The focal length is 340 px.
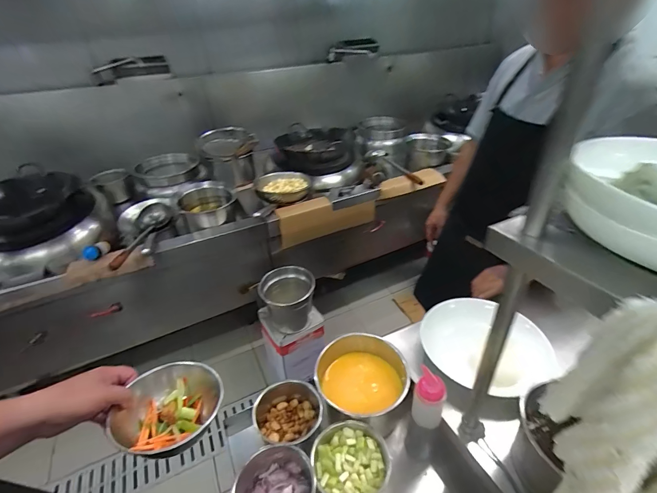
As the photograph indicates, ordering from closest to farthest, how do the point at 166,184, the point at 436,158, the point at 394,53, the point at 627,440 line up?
the point at 627,440, the point at 166,184, the point at 436,158, the point at 394,53

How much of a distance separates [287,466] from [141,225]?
1.30m

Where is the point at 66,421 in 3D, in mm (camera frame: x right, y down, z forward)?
(-349, 233, 447)

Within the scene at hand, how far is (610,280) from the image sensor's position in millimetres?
354

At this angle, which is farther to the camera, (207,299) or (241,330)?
(241,330)

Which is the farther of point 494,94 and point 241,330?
point 241,330

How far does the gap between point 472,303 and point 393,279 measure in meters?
1.67

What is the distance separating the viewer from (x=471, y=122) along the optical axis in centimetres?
118.1

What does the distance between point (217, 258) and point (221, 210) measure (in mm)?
208

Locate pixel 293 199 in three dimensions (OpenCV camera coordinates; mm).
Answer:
(-166, -220, 1582)

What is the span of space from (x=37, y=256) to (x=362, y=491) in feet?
5.12

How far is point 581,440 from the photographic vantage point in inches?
12.80

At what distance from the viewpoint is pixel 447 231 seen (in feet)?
4.48

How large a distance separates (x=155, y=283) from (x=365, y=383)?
1.05 meters

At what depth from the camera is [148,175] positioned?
1851 mm

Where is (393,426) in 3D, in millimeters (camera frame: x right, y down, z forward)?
(141, 389, 727)

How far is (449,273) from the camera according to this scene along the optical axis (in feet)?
4.64

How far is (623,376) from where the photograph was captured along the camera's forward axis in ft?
0.90

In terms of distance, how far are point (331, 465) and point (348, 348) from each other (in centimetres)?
25.6

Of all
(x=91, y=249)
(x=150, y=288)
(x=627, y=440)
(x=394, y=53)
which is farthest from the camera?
(x=394, y=53)

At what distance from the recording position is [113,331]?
1.41 m

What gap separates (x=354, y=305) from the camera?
7.416ft

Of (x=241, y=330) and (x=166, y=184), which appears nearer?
(x=166, y=184)
